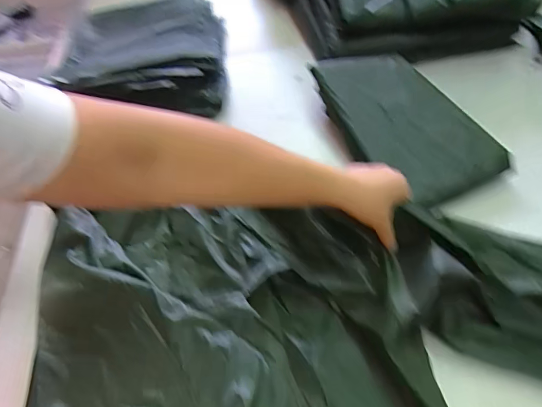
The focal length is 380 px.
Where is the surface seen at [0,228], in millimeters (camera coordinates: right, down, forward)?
(-362, 33, 505)

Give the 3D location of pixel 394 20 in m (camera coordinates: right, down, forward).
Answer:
(0.221, -0.329, 0.681)

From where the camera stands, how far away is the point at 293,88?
735 mm

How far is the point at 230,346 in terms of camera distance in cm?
40.3

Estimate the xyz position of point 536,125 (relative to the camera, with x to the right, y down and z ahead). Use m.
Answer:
(0.448, -0.132, 0.639)

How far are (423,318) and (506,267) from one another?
0.402ft

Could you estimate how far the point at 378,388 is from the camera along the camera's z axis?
0.386 m

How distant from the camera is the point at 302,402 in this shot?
1.258 ft

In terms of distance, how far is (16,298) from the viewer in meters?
0.468

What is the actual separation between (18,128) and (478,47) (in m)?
0.795

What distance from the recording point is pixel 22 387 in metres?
0.429

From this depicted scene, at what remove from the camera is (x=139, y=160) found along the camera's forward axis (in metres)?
0.287

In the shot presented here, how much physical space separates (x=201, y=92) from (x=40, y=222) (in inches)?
12.55

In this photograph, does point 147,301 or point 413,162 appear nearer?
point 147,301

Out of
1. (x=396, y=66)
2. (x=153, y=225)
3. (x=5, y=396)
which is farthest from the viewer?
(x=396, y=66)

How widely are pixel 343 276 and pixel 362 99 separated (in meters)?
0.314

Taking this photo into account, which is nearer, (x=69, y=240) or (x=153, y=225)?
(x=69, y=240)

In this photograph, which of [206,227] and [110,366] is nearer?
[110,366]

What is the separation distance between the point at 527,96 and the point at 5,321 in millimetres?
864

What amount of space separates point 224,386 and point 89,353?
0.156 meters

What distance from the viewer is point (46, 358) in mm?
409

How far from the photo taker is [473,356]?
40.4 cm

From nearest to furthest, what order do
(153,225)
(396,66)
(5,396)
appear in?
(5,396), (153,225), (396,66)
